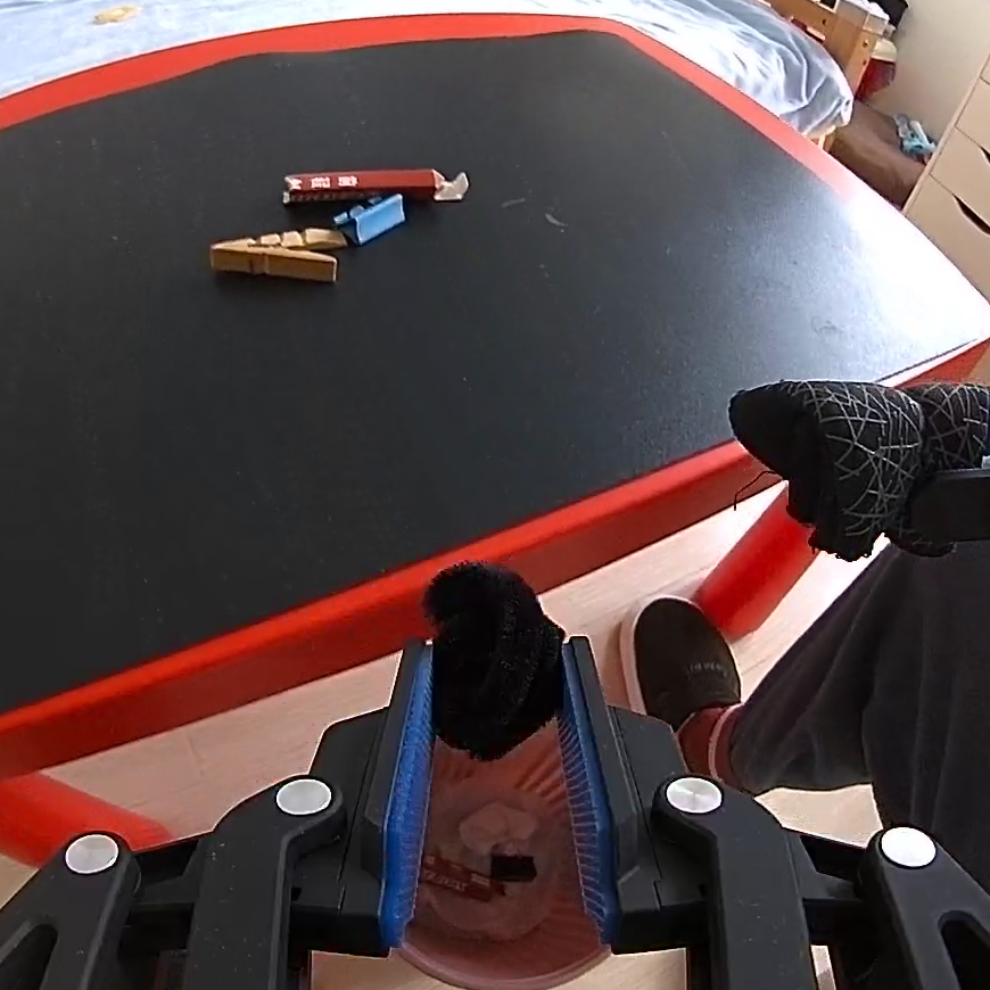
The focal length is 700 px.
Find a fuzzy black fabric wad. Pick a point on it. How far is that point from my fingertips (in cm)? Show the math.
Where the fingertips would meet: pixel (496, 676), depth ~ 13.1 cm
Fuzzy black fabric wad: pixel (488, 673), depth ~ 11.4 cm
Ahead = object depth - fingertip depth = 11.4 - 13.1 = -1.7 cm
Right of the fingertips ~ -0.1 cm
Down from the fingertips ~ -0.5 cm
Distance = sqrt(ahead**2 + right**2 + down**2) = sqrt((-1.7)**2 + (-0.1)**2 + (-0.5)**2) = 1.8 cm
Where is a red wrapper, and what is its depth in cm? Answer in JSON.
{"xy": [364, 182], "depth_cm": 32.7}
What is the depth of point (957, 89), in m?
1.517
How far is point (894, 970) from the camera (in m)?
0.049
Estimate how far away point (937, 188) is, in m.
1.281
